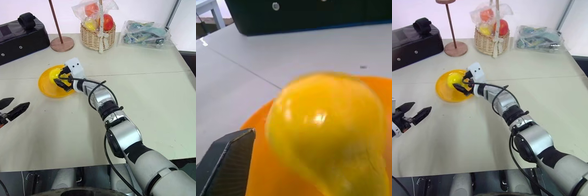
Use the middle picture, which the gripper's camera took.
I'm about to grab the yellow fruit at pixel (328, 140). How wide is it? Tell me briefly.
Somewhere near 0.080 m.
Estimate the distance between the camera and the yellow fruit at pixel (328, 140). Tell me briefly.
That's 0.106 m.
